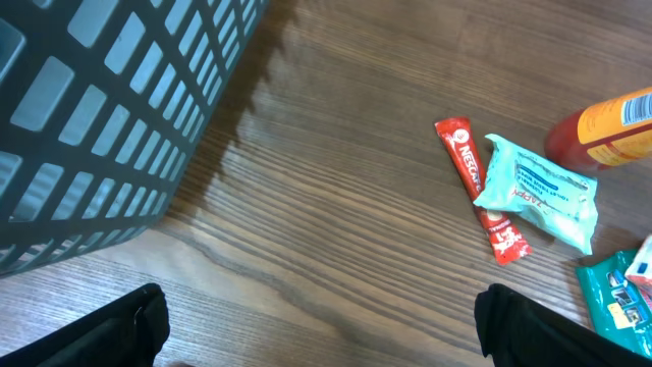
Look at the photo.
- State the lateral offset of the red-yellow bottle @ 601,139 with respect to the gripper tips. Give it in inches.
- 9.4 inches to the right
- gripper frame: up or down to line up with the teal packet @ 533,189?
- down
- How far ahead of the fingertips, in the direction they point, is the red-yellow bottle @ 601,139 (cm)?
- 20.2 centimetres
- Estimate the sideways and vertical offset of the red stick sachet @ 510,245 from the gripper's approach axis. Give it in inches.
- 7.0 inches to the right and 4.7 inches down
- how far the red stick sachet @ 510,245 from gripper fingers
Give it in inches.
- 11.2 inches
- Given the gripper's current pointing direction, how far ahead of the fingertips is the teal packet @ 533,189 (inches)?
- 7.9 inches
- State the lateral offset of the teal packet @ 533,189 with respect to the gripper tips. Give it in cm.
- 19.0 centimetres to the right
